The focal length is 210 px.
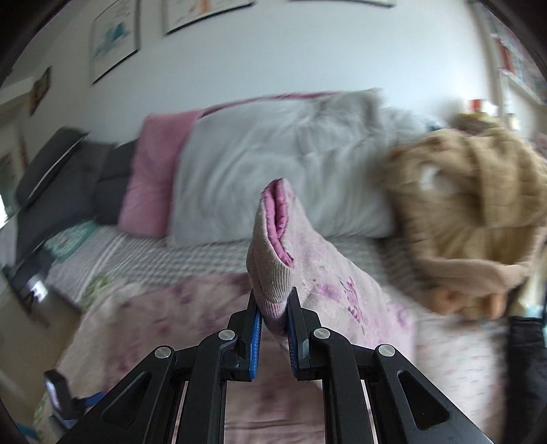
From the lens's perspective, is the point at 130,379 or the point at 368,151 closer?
the point at 130,379

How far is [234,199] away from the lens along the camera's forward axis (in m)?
0.639

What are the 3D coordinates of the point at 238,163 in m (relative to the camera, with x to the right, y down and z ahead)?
(-0.119, -0.230, 0.657)

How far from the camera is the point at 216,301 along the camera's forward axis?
0.447 meters

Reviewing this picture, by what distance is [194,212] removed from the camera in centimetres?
66.8

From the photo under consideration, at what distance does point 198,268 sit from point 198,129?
54.2cm

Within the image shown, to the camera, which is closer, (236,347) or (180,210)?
(236,347)

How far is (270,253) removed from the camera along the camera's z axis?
0.095m

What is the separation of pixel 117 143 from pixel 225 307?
1.177 metres

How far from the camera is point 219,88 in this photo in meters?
0.754

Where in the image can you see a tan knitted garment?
(478, 198)

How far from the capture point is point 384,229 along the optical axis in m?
0.623

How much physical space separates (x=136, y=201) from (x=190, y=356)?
38.67 inches

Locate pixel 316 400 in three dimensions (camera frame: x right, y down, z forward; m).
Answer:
(0.066, 0.269, 0.256)

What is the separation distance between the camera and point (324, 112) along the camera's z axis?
66.0cm

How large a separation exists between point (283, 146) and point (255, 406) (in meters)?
0.700

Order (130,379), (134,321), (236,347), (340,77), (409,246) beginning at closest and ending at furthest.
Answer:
(130,379) → (236,347) → (134,321) → (409,246) → (340,77)

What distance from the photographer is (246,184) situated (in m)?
0.638
